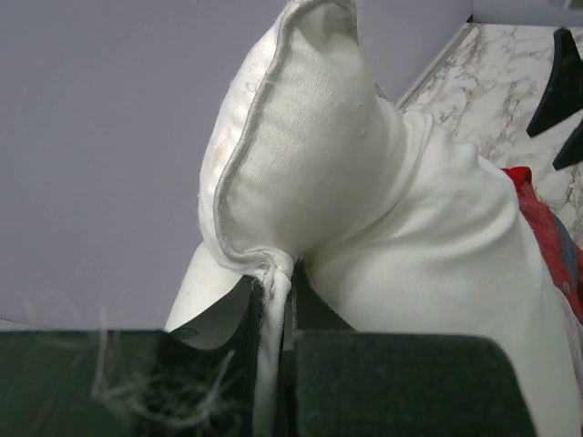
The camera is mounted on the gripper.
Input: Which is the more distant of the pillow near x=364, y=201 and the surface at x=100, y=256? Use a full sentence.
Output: Between the pillow near x=364, y=201 and the surface at x=100, y=256, the object deeper in the scene is the surface at x=100, y=256.
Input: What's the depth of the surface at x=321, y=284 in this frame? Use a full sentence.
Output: The depth of the surface at x=321, y=284 is 5.7 in.
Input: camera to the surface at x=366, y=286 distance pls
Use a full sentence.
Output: The surface at x=366, y=286 appears at a camera distance of 5.6 in.
